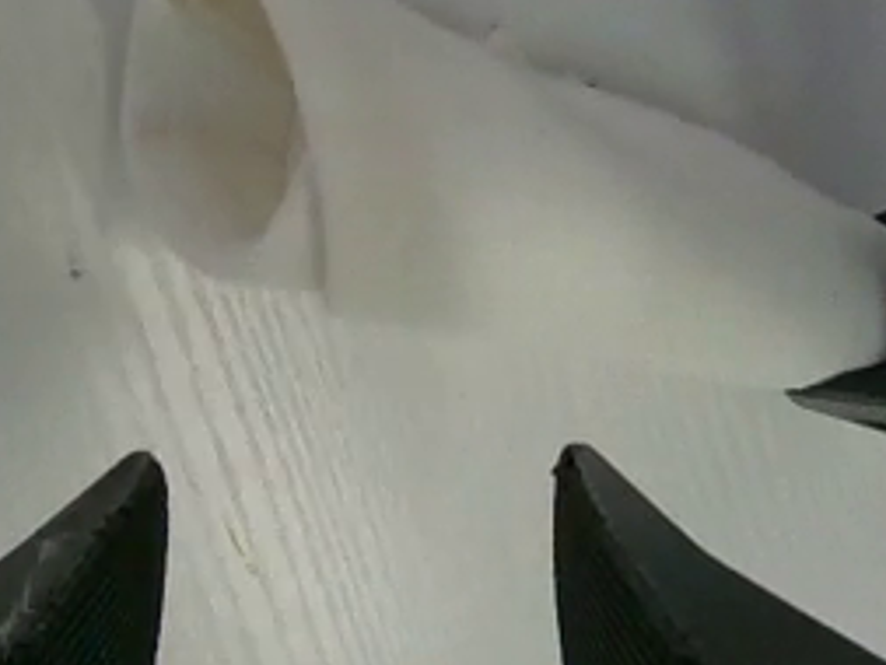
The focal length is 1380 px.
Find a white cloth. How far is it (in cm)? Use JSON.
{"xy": [330, 148], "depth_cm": 21.0}
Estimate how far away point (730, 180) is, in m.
0.225
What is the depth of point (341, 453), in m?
0.232
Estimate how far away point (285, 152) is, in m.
0.218
